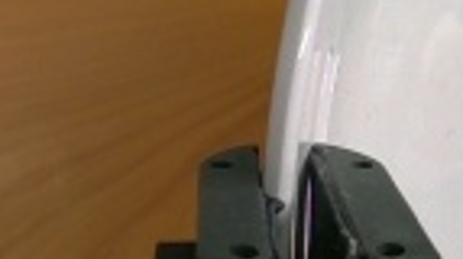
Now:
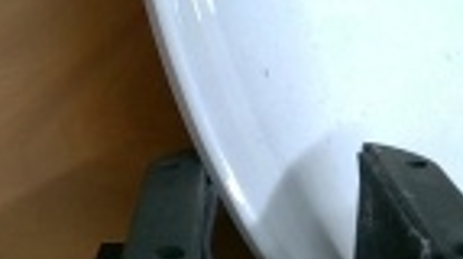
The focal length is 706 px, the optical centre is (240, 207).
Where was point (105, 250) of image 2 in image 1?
on the gripper
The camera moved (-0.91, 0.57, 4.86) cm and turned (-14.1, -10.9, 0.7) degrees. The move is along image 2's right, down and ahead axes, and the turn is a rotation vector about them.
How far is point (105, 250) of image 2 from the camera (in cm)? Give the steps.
Match in image 1: it moves with the camera, so can't triangulate
Depth ≈ 9.3 cm
